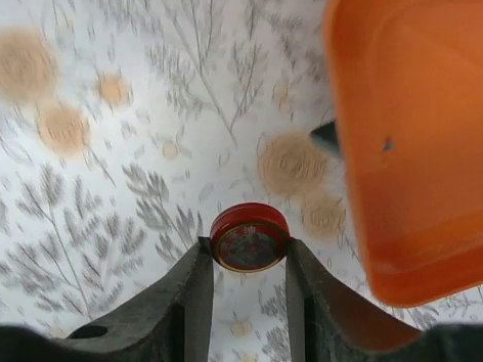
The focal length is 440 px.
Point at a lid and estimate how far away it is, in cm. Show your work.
Location: (249, 228)
Edges: (211, 237), (289, 237)
Size in the image = 289 − 211 = 78 px
Physical size ≈ 2.4 cm
Distance = focal length × physical size ÷ size in the image = 440 × 2.4 ÷ 78 = 13.5 cm
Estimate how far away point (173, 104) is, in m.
0.267
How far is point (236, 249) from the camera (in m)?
0.138
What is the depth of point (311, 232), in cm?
29.9
